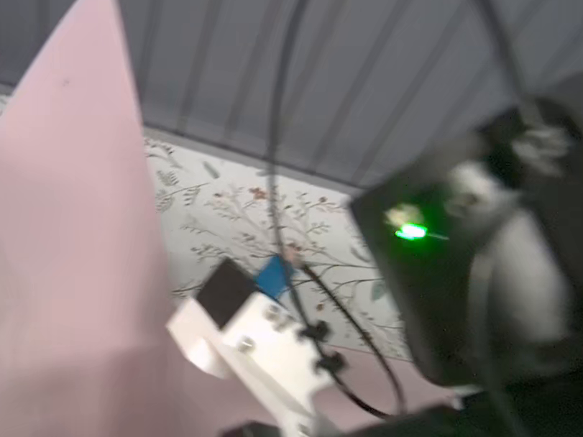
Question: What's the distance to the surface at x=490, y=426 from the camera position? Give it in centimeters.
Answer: Approximately 15.3 centimetres

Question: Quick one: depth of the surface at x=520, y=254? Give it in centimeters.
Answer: Approximately 13.7 centimetres

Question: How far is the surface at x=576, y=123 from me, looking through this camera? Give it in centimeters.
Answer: Approximately 12.8 centimetres

